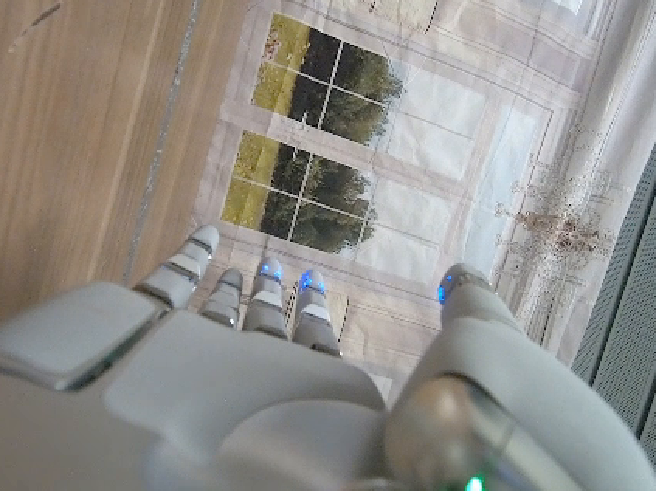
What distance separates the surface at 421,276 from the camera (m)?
Roughly 0.687 m from the viewpoint.
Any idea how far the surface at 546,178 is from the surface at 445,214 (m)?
Best guess: 0.221 m.
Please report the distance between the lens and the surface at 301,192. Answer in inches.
Estimated at 24.7 in.
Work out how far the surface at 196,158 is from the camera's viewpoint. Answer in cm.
Looks like 50.8 cm.
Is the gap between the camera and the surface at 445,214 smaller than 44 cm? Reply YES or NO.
NO
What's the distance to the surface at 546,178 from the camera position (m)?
0.716 m, roughly.
